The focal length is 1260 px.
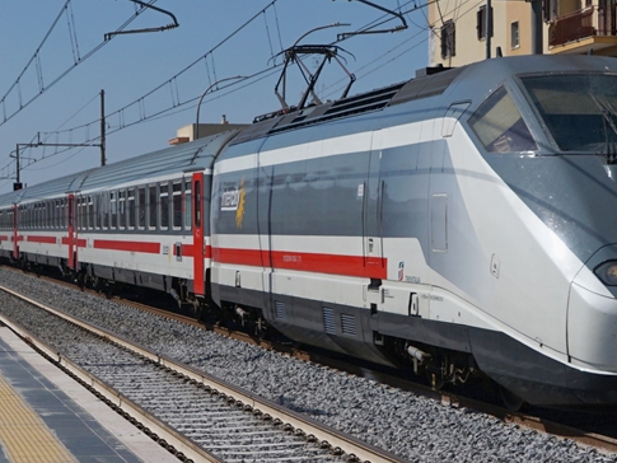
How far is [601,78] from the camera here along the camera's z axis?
35.2 ft

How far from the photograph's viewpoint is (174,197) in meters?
23.2

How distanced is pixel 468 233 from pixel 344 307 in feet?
11.6

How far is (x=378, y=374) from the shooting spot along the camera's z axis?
571 inches

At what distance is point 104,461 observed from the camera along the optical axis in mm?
9207

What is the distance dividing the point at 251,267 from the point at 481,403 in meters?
6.83

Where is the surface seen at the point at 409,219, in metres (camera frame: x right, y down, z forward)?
(0.95, -0.11, 11.91)

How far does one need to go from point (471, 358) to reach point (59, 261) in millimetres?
29233

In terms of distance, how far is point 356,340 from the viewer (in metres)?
13.5

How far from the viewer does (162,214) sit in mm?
24384

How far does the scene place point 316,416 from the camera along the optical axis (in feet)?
39.6

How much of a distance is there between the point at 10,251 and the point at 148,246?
25806 mm

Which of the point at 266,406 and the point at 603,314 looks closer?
the point at 603,314

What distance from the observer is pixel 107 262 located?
3060 centimetres

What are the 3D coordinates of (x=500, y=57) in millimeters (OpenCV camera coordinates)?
(1737, -1576, 11310)

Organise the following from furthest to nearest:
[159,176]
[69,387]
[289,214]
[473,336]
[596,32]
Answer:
[596,32] → [159,176] → [289,214] → [69,387] → [473,336]

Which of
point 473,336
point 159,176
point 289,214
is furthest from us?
point 159,176

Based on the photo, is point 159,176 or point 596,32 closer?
point 159,176

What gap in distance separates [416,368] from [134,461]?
398 cm

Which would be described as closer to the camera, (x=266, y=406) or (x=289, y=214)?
(x=266, y=406)

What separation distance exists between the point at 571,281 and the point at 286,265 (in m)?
7.27

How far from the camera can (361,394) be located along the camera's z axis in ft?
43.1

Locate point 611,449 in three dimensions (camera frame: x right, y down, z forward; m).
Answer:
(2.32, 1.68, 9.60)
